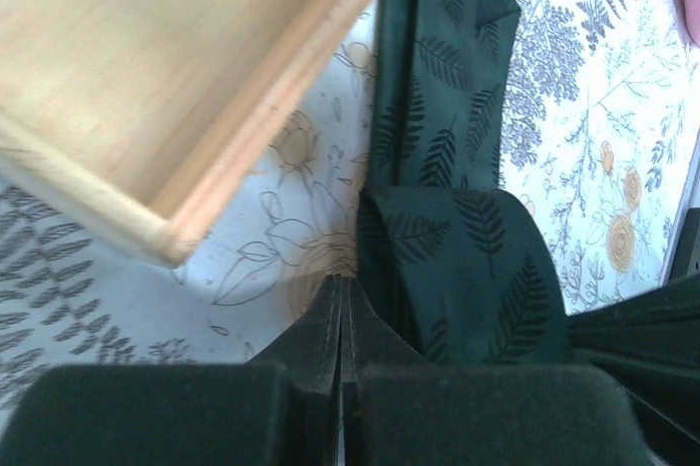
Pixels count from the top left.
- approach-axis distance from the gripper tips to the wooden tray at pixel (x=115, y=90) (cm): 1.9
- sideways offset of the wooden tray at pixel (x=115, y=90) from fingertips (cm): 6.0 to the left
